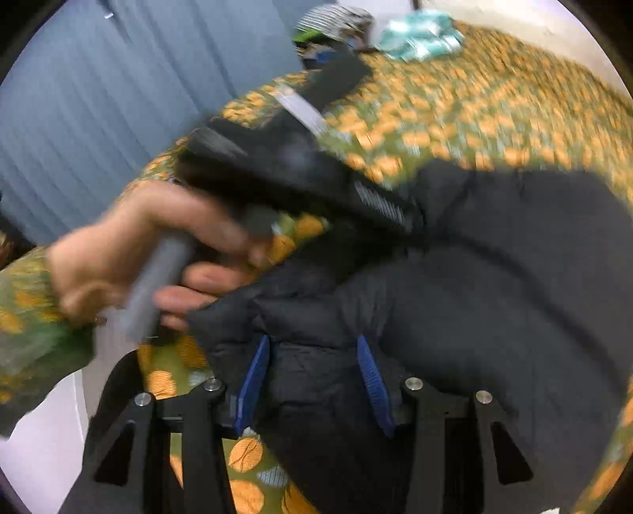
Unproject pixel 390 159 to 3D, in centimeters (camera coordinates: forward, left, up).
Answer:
(28.0, -10.4, 14.7)

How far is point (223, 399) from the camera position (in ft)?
0.235

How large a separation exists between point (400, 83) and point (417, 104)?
0.208 meters

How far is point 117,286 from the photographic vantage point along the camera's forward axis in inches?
3.79

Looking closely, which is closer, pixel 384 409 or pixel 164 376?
pixel 384 409

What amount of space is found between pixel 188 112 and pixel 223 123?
5.071 ft

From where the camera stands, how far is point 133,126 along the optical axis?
94.7 centimetres

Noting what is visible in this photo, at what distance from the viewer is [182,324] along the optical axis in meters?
0.117

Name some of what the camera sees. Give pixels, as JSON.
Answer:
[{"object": "jacket", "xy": [494, 276]}]

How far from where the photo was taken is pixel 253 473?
0.130 m

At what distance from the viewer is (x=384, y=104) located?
1.301 ft

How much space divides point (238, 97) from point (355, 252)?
1626mm

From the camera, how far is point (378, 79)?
530mm

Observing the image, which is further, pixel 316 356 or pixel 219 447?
pixel 316 356

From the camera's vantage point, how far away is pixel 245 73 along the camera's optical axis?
1128 millimetres

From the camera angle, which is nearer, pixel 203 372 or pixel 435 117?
pixel 203 372

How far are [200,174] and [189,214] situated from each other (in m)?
0.017

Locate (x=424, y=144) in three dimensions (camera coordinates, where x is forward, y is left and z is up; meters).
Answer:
(0.279, -0.158, 0.178)
